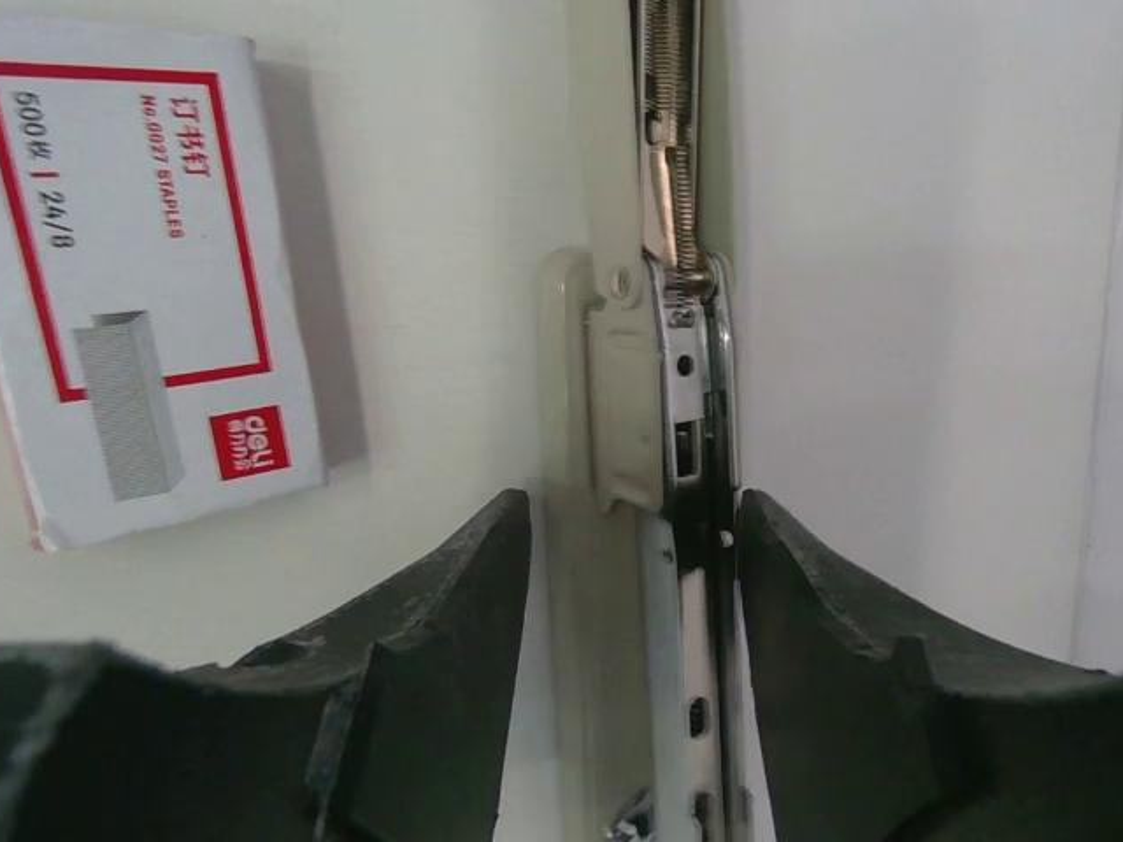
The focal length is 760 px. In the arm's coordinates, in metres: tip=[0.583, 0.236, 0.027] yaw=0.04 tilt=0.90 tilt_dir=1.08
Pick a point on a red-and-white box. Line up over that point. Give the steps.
Red-and-white box: pixel (95, 118)
Spot straight below the gripper: (632, 508)
Offset right in the image: about -0.081 m
Offset up in the image: about 0.064 m
Image right, in the arm's axes = (cos(yaw), sin(yaw)) = (cos(0.04), sin(0.04)) = (0.999, 0.040)
Image up, in the arm's axes = (-sin(yaw), cos(yaw)) = (-0.040, 0.999)
Move = offset right * image right + offset up * image up = -0.081 * (0.999, 0.040) + 0.064 * (-0.040, 0.999) = (-0.083, 0.061) m
Target = tip + move = (0.583, 0.236) + (-0.083, 0.061) = (0.500, 0.297) m
Distance to move = sqrt((-0.083)^2 + 0.061^2) = 0.103 m
Lined up already (within 0.02 m)? 0.103 >= 0.02, so no
